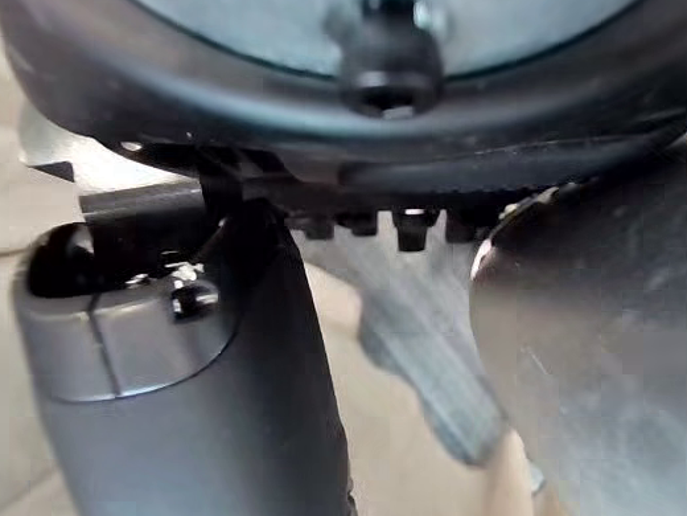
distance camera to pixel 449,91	5.2 centimeters
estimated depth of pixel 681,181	6.3 centimeters
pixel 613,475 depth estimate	6.3 centimeters
